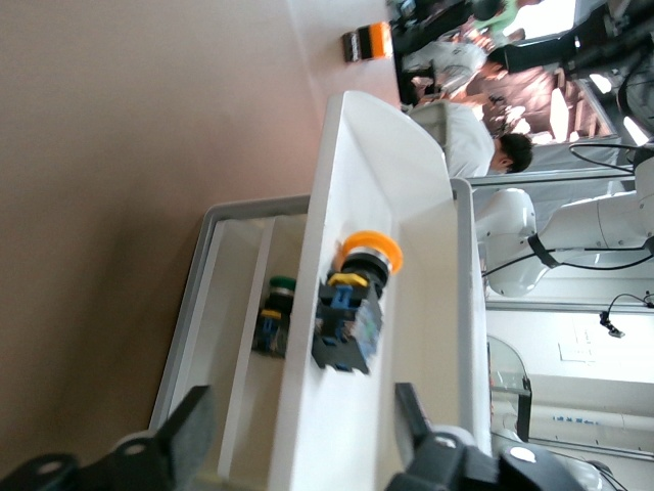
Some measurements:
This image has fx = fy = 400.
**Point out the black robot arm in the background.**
The robot arm in the background is white, not black.

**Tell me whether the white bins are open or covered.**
The white bins are open at the top.

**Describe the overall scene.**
Push-button switches with coloured caps sit in white bins on a plain brownish surface, with dark gripper fingers at the edge of the view. One more part lies outside the bins. In the background are a white robot arm and several people in a brightly lit room.

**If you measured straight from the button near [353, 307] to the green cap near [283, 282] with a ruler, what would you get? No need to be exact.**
21 centimeters

